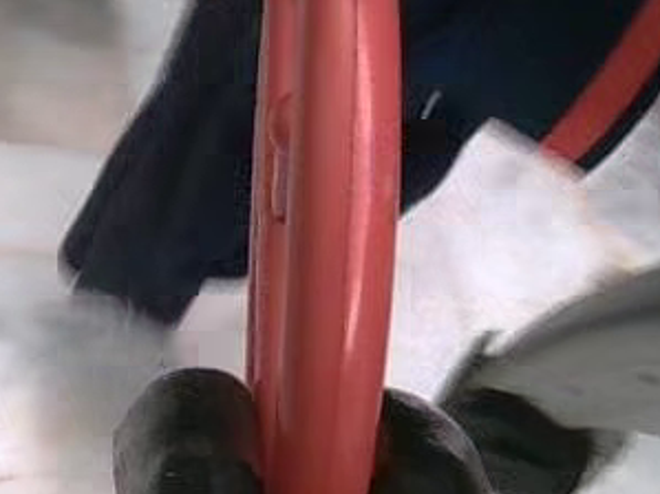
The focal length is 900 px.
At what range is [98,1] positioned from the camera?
0.978 metres

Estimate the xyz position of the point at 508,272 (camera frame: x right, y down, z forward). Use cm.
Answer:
(18.8, 3.0, 99.6)

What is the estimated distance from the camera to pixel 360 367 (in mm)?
70

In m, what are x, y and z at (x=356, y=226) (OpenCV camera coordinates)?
(0.002, -0.001, 0.070)

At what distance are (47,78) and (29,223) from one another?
168 millimetres

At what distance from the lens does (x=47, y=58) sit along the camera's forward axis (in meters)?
0.928

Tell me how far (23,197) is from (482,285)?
0.484 metres

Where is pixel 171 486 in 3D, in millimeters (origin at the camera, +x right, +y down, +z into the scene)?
(-13, 19, 69)

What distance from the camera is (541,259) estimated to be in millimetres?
1019

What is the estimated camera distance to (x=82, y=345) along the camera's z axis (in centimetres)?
81.7

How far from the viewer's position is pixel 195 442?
74 millimetres

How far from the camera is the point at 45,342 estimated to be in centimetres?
80.6

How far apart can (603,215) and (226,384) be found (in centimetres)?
104.3

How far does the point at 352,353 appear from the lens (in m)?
0.070

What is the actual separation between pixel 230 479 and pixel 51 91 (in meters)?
0.906

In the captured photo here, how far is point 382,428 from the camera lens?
78mm
